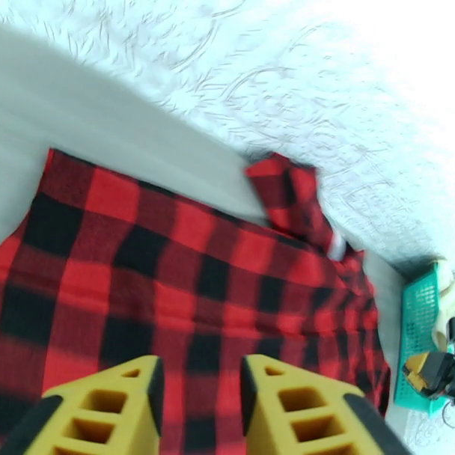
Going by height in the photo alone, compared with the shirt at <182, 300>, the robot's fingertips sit lower.
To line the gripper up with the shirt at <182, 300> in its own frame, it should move 1.0 centimeters to the left and 9.7 centimeters down.
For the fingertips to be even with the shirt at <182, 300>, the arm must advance 14.6 centimeters.
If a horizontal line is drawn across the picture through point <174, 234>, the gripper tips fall below it.
